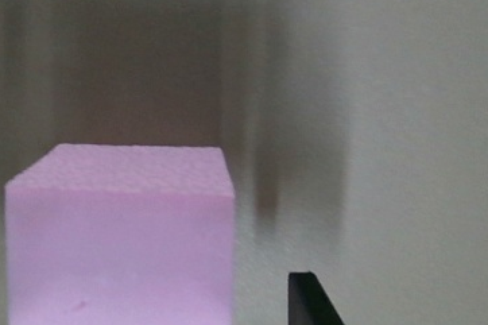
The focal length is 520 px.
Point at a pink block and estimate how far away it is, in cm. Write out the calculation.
Position in the image: (120, 231)
Edge pixels: (8, 278), (231, 278)
Size in the image = 231 - 8 = 223 px
Actual size ≈ 5.6 cm
Distance from the camera = focal length × actual size / size in the image = 520 × 5.6 / 223 = 13.1 cm
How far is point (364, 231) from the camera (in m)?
0.187
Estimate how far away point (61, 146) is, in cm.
18.3
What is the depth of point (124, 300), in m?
0.132
